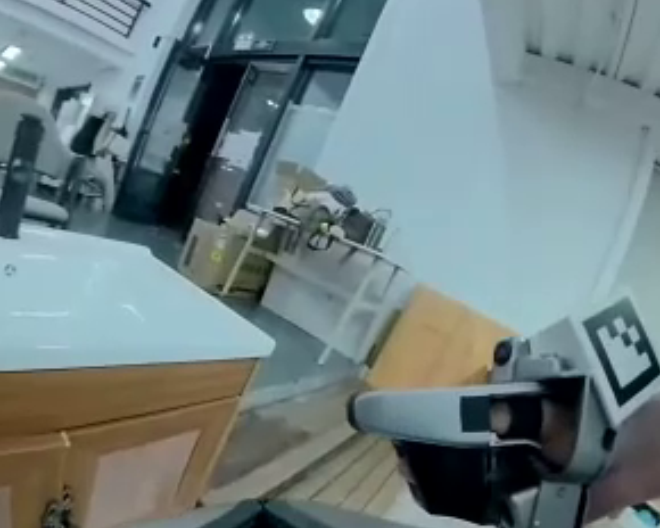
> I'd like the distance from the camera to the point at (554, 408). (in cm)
The range from the camera to the point at (554, 408) is 17.8 cm.
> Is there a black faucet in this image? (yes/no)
yes
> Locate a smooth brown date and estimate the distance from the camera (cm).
I can't spot any smooth brown date.
